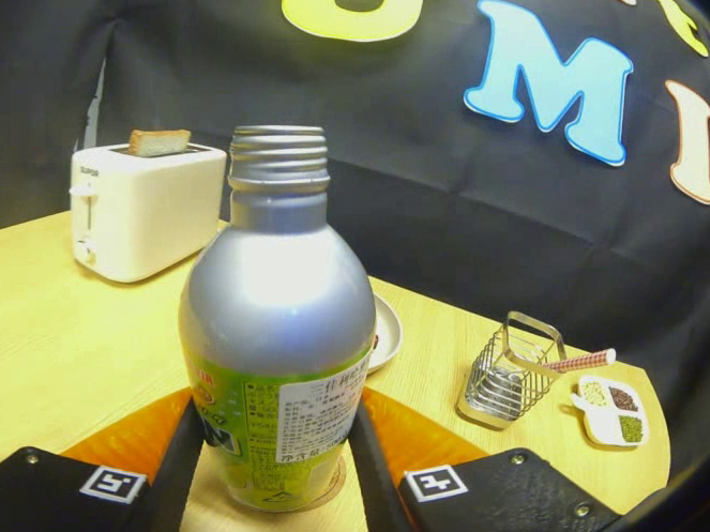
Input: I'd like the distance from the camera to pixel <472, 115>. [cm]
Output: 52.0 centimeters
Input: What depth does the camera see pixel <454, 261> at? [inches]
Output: 23.9 inches
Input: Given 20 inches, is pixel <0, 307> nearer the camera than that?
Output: Yes
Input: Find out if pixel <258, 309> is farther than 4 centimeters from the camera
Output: Yes
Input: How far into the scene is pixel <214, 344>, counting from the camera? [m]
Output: 0.082 meters
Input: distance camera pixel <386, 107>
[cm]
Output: 55.3 centimeters
